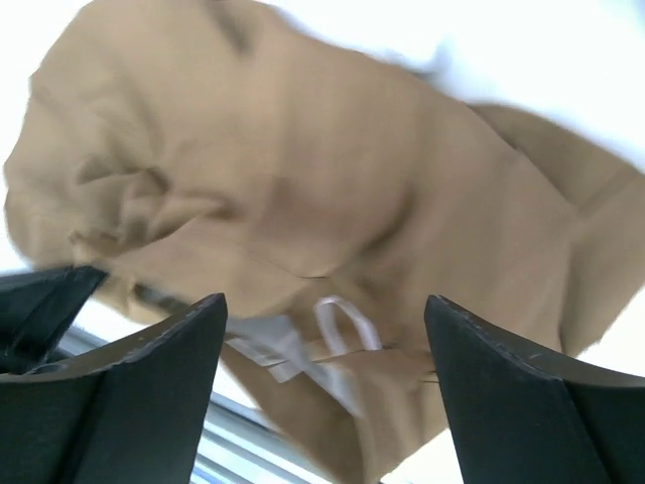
1. In this image, which is closer: pixel [187, 385] or pixel [557, 201]?
A: pixel [187, 385] B: pixel [557, 201]
A
2. If I'm looking through this camera, how far away is pixel [30, 238]?
A: 359.3cm B: 175.4cm C: 85.6cm D: 41.8cm
D
3. Pixel [507, 443] is how far from the camera?
A: 9.2cm B: 5.1cm
A
4. distance from camera to pixel [108, 334]?
A: 26.2cm B: 16.0cm C: 42.9cm
C
5. Could you estimate how far pixel [95, 148] is from the camera?
A: 55.1cm B: 39.2cm
B
